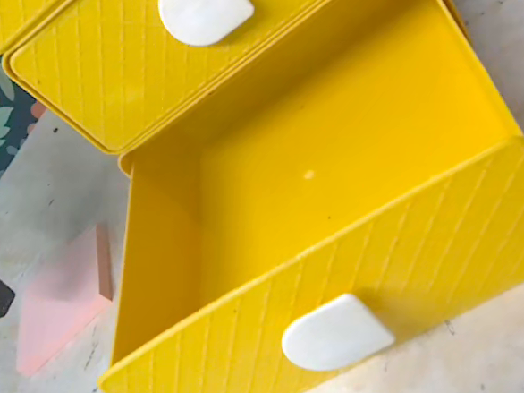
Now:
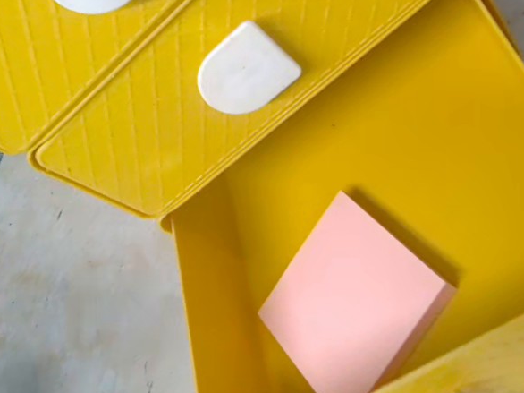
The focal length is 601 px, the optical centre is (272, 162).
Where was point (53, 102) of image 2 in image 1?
[29, 3]
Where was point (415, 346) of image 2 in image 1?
hidden
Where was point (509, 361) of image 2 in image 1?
[400, 262]
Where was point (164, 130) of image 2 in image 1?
[128, 56]
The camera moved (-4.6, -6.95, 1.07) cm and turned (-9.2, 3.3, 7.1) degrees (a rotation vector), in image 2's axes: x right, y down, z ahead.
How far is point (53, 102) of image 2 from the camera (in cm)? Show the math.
Match in image 1: (29, 3)
Lens distortion: small, but non-square pixels can throw off triangulation
Depth by eye ≈ 23.4 cm
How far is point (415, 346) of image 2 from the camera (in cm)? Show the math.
Match in image 1: hidden, so can't triangulate
Depth by eye ≈ 27.2 cm
